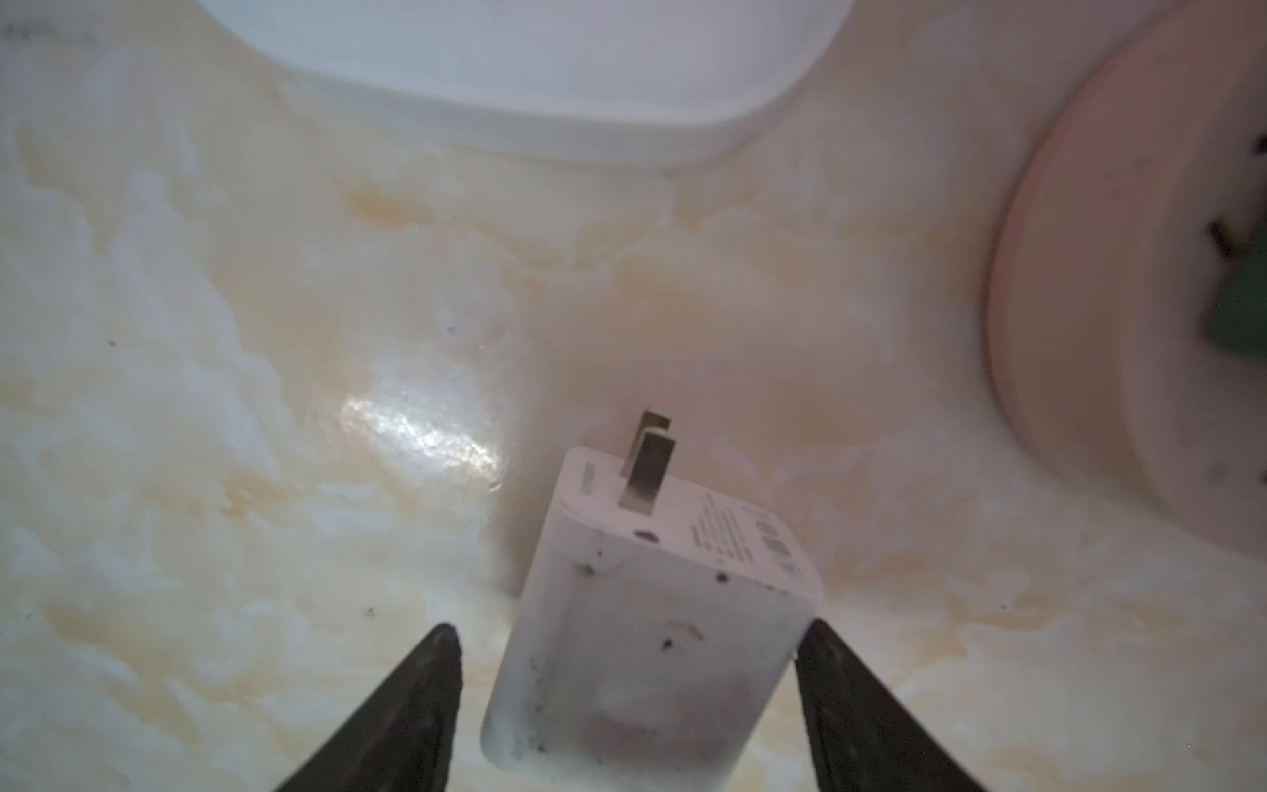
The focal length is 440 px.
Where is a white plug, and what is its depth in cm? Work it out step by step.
Location: (670, 600)
Edge pixels: (528, 575), (791, 657)
Span in pixels = √((791 - 528)² + (657 - 575)²) = 275 px
Physical span ≈ 5.1 cm
Depth = focal length · physical span / span in pixels = 440 · 5.1 / 275 = 8.2 cm
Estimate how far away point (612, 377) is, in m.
0.10
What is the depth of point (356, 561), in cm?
11.2
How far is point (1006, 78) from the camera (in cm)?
8.7
